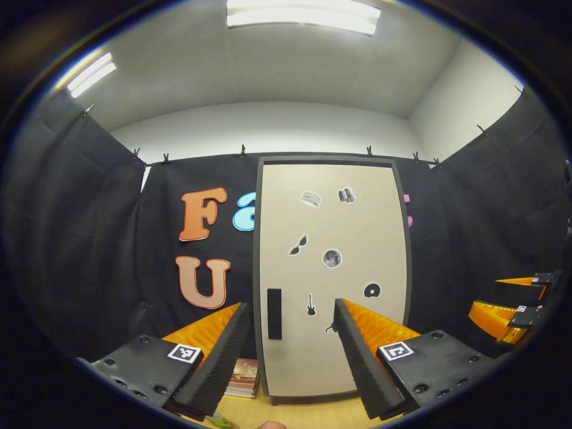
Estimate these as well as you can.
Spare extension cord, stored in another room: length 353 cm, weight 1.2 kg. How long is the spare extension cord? The spare extension cord is 353 cm long.
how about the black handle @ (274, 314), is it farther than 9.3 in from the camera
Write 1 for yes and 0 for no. 1
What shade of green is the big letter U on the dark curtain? It's not green; it's orange-pink.
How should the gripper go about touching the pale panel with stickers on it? Gently, without scraping the stickers.
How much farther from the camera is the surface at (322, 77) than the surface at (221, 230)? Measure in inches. roughly 20.8 in
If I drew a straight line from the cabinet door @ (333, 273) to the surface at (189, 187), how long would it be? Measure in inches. roughly 37.8 in
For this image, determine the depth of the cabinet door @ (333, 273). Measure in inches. roughly 15.4 in
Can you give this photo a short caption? Gripper facing a pale, stickered door
